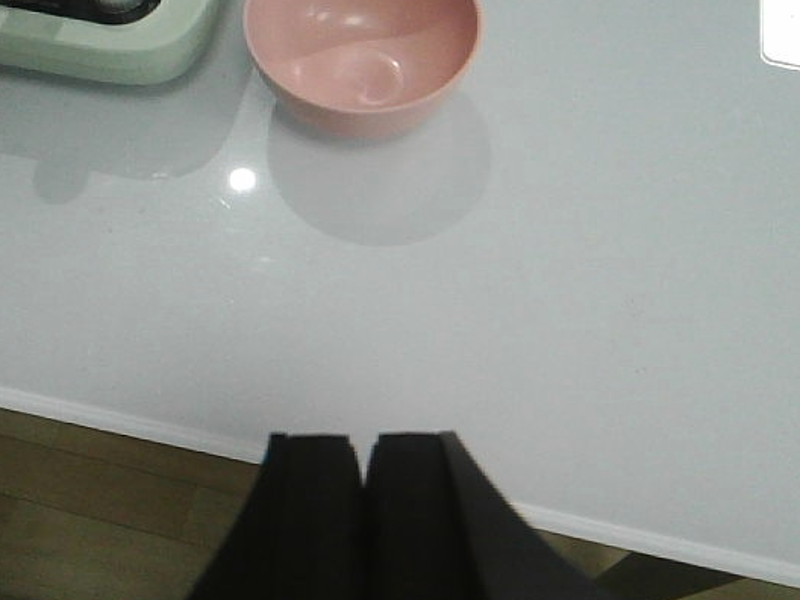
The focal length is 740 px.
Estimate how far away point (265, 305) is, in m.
0.41
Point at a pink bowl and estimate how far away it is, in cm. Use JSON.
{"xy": [362, 29], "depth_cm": 46.3}
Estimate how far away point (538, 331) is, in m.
0.40
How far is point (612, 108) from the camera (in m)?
0.47
